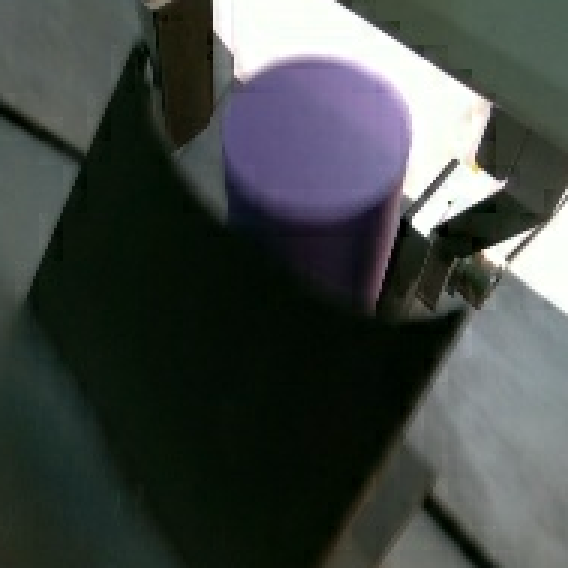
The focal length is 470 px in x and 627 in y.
<question>quick q: the point at (169, 217) farther from cam than the point at (208, 85)?
Options: No | Yes</question>
<answer>No</answer>
<question>please estimate depth for the point at (148, 533)
Options: 154 mm | 109 mm | 217 mm</question>
<answer>109 mm</answer>
<question>What's the depth to the point at (497, 166)?
Options: 93 mm | 16 mm | 29 mm | 52 mm</question>
<answer>93 mm</answer>
<question>the point at (217, 290) further from lens than the point at (106, 85)
Options: Yes | No</question>
<answer>No</answer>
